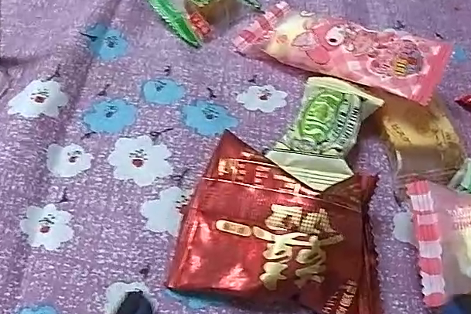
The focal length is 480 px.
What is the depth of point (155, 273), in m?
0.143
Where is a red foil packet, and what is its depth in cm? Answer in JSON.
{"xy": [259, 237], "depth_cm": 13.6}
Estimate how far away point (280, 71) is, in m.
0.217
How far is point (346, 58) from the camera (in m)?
0.194
